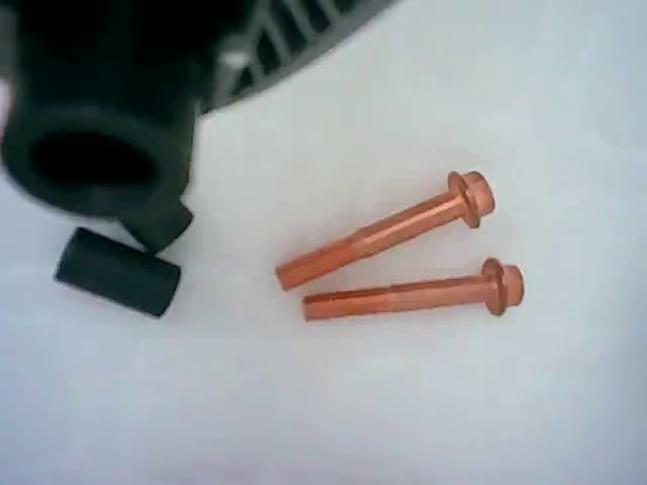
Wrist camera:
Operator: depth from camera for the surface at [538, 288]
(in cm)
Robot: 30.3 cm
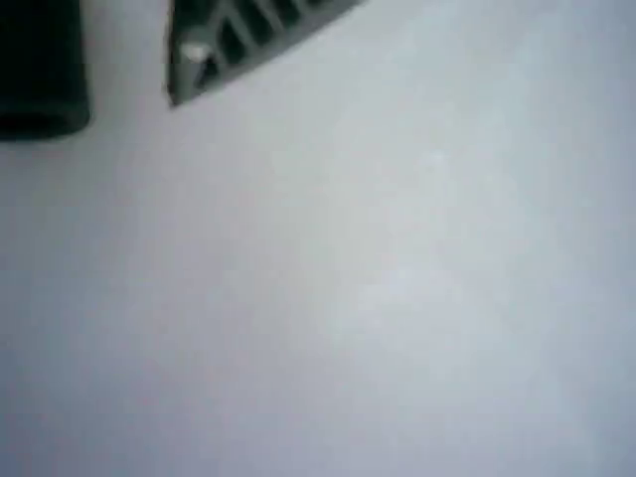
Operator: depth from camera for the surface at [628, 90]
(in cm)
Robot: 16.2 cm
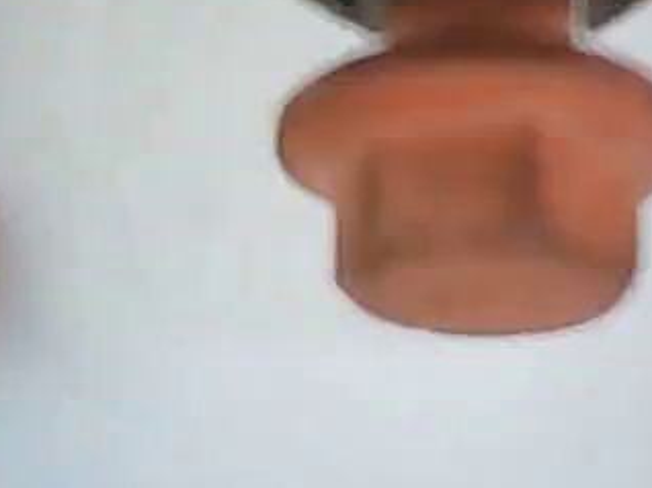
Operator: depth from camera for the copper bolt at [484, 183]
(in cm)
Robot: 7.4 cm
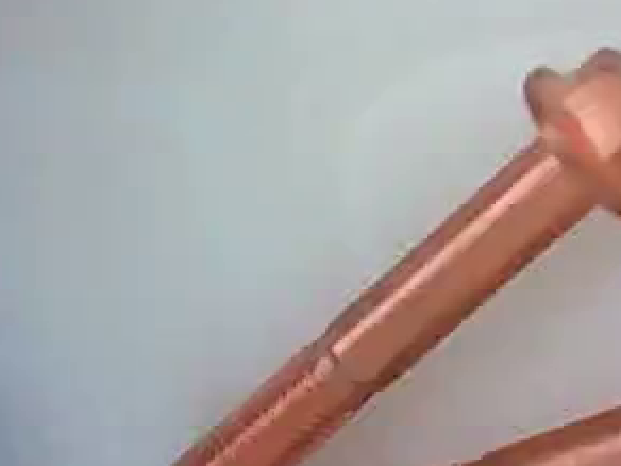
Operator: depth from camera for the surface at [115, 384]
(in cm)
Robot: 21.0 cm
